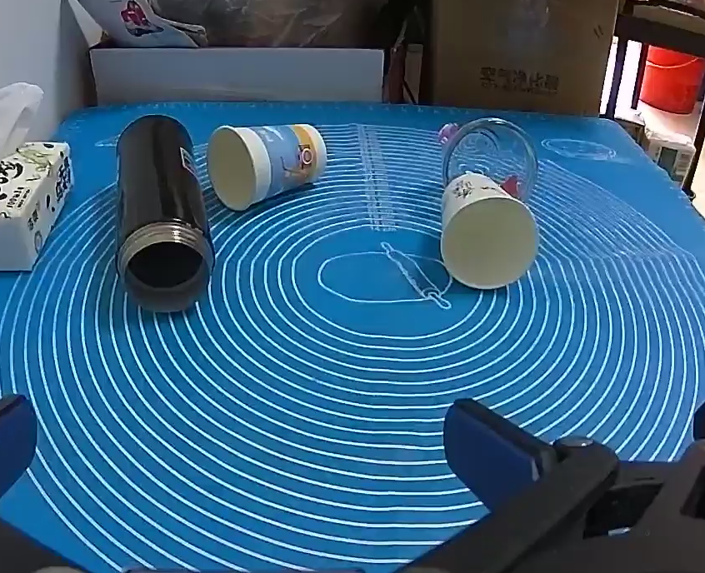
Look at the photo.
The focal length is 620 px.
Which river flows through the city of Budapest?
The Danube

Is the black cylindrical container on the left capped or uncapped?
It is uncapped, with its threaded mouth exposed.

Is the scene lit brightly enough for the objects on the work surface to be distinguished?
Yes, the lighting is bright enough for the objects to be distinguished clearly.

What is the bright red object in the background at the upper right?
A red bucket

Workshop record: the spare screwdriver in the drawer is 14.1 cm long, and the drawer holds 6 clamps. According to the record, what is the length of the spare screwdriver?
The spare screwdriver is 14.1 cm long.

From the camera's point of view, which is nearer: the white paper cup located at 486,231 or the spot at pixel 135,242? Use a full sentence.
Between the white paper cup located at 486,231 and the spot at pixel 135,242, the one more in the foreground is the spot at pixel 135,242.

